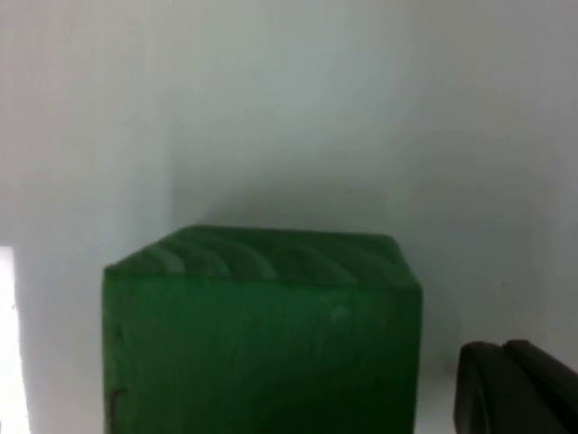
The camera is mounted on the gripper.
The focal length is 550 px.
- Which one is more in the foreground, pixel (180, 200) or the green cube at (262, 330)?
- the green cube at (262, 330)
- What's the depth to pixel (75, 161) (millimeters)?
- Close to 135 mm.
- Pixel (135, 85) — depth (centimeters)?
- 13.1 cm from the camera.
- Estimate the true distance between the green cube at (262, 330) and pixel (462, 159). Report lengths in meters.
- The distance is about 0.068 m.
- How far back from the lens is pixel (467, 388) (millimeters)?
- Roughly 114 mm.
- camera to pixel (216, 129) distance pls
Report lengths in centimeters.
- The camera is 13.1 cm from pixel (216, 129).
